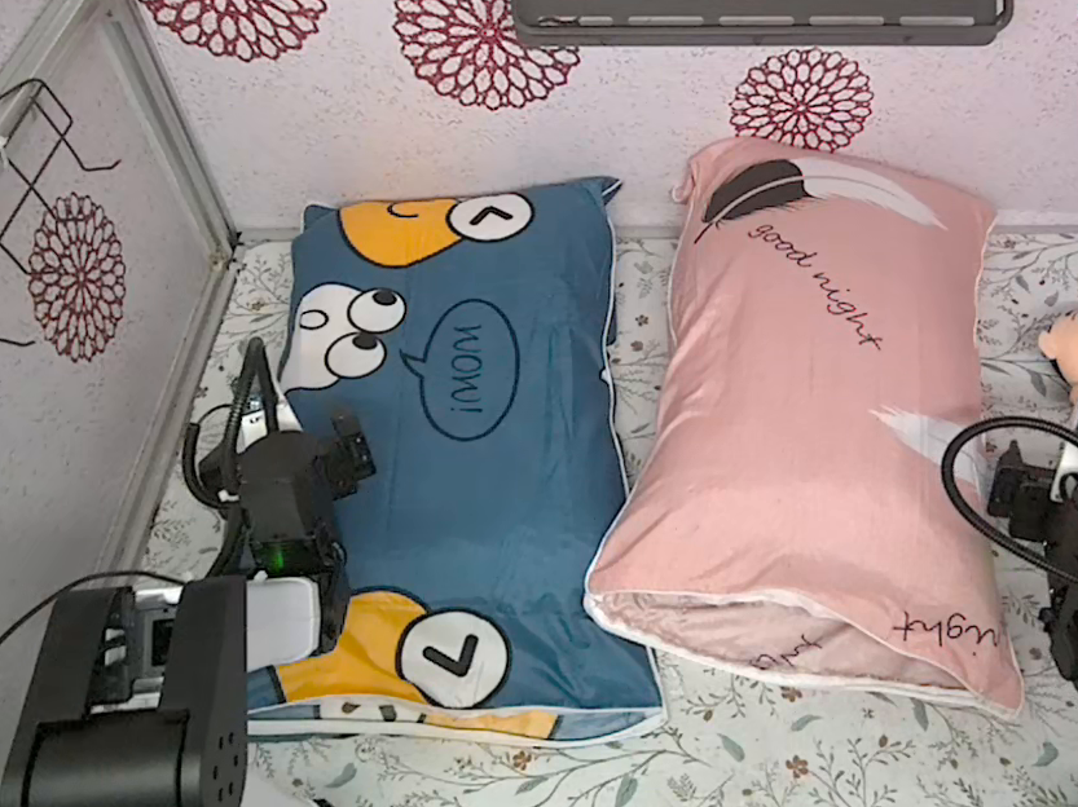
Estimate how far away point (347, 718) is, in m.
0.865
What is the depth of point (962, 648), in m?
0.827
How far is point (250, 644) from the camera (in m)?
0.512
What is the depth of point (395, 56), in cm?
108.0
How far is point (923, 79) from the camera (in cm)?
111.1
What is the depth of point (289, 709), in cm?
85.7
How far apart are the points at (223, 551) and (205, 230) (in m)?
0.631
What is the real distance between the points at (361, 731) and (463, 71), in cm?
70.0
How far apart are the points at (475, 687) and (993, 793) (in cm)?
45.5
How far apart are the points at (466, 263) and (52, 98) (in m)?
0.423
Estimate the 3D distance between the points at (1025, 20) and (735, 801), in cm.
84.6
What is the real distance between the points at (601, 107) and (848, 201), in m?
0.309
